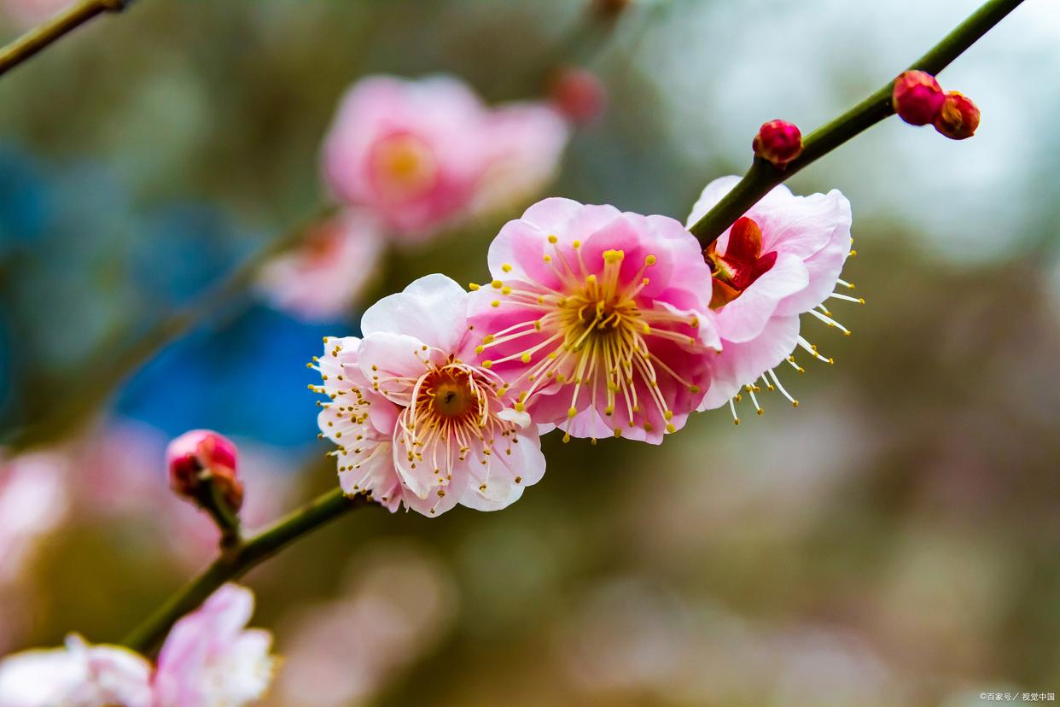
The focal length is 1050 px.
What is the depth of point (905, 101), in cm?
9.5
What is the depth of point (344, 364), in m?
0.11
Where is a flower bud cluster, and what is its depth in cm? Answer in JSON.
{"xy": [934, 105], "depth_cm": 9.6}
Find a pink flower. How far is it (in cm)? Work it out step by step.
Pixel: (599, 319)
Edge pixels: (502, 232), (695, 406)
Size in pixels = √((695 - 502)² + (406 - 232)²) = 260 px
True size ≈ 2.6 cm
Distance from the camera = focal length · true size / size in pixels = 1050 · 2.6 / 260 = 10.5 cm
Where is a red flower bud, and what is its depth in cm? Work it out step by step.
Pixel: (204, 466)
Edge pixels: (171, 441), (241, 496)
Size in pixels = √((241 - 171)² + (496 - 441)²) = 89 px
True size ≈ 1.0 cm
Distance from the camera = focal length · true size / size in pixels = 1050 · 1.0 / 89 = 11.8 cm
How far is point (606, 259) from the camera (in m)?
0.10
